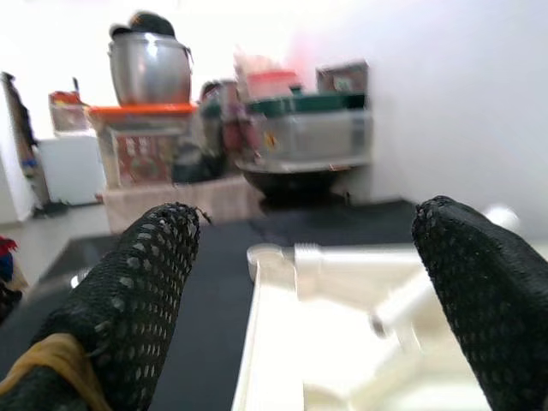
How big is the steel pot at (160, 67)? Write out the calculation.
True size ≈ 24.1 cm
Endpoints: (110, 69), (189, 67)
Size in the image = √((189 − 110)² + (69 − 67)²) = 79 px
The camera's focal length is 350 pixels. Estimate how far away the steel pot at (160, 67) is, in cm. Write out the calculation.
Distance = focal length × true size / size in the image = 350 × 24.1 / 79 = 106.8 cm
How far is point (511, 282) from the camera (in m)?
0.06
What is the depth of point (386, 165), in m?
0.91
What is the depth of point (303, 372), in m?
0.30
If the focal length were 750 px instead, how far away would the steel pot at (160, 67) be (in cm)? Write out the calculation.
Distance = focal length × true size / size in the image = 750 × 24.1 / 79 = 228.8 cm
